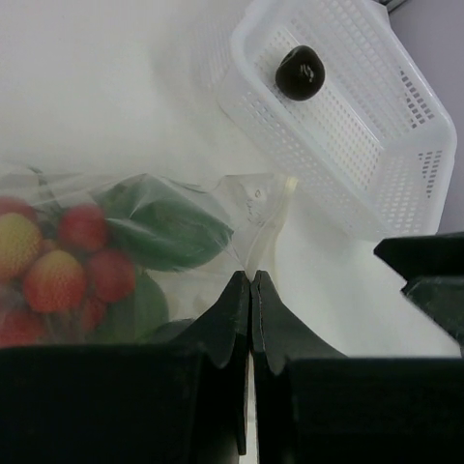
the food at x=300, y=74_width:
6.2 centimeters
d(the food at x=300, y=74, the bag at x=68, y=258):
36.4 centimeters
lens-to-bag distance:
24.9 centimeters
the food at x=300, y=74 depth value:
47.6 centimeters
